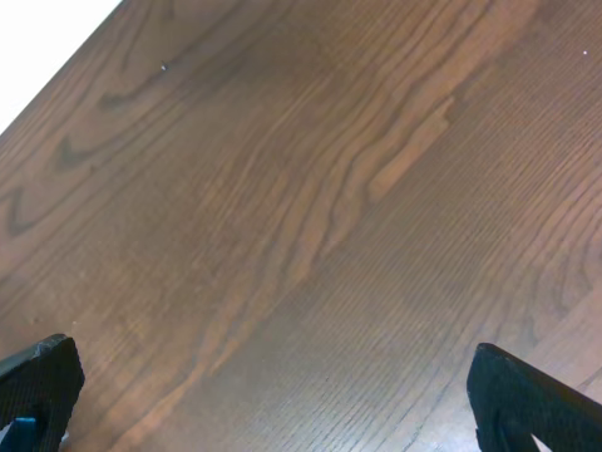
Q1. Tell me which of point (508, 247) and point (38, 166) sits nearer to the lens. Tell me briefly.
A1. Point (508, 247), it seems.

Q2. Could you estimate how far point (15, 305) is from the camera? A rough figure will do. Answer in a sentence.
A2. It's about 412mm away.

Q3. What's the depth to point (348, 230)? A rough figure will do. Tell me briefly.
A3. Maybe 385mm.

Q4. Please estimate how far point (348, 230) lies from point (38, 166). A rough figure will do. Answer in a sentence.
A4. I get 344mm.

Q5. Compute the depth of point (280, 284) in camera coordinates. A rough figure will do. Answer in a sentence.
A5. I'd estimate 385mm.

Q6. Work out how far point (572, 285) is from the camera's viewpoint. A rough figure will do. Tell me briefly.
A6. About 361mm.

